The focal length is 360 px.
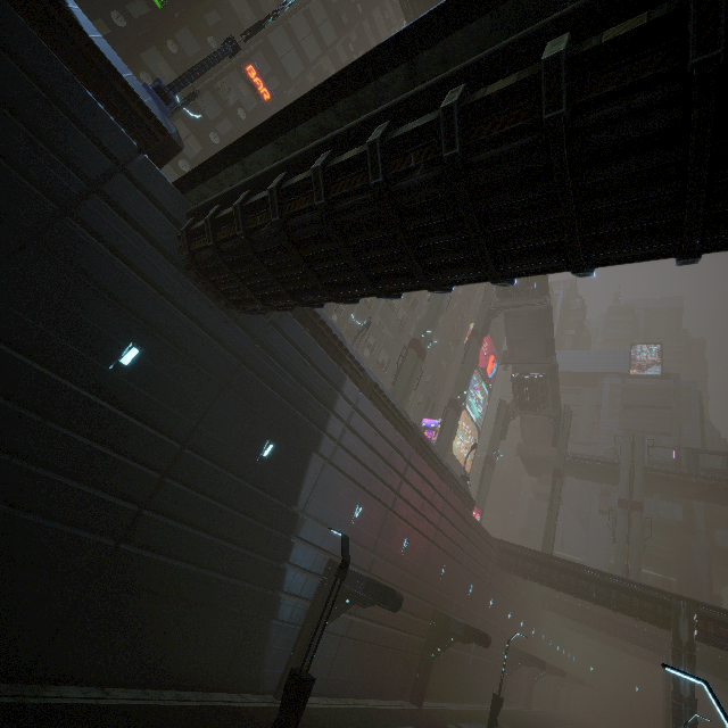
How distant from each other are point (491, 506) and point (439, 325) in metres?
42.2

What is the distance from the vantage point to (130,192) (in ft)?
32.0

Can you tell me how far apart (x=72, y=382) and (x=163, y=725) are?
29.1 ft

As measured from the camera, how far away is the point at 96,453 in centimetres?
922

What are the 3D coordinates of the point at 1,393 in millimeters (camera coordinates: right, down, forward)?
(-7994, 640, 8031)

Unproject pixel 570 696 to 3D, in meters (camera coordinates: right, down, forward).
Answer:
(33.71, 54.33, 59.44)

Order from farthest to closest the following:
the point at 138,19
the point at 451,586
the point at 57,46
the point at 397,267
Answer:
the point at 451,586, the point at 138,19, the point at 57,46, the point at 397,267

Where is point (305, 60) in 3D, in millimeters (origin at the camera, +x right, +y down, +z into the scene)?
(-4416, -22850, 27438)

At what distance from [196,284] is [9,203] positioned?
4340mm

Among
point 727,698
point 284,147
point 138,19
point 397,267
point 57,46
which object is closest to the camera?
point 397,267

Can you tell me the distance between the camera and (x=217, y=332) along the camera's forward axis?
11.7m

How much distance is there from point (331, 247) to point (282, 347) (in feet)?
22.6

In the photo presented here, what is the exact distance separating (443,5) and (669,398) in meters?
68.3

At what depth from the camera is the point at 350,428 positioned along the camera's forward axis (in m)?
17.0

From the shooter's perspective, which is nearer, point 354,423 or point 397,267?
point 397,267

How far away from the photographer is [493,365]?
197 feet

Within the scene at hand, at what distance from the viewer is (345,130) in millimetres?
6887

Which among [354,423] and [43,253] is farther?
[354,423]

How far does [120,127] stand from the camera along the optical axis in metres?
9.54

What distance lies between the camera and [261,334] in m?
13.2

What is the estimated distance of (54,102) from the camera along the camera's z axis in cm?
866

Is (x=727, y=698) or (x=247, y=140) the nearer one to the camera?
(x=247, y=140)

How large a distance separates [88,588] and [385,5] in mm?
52346
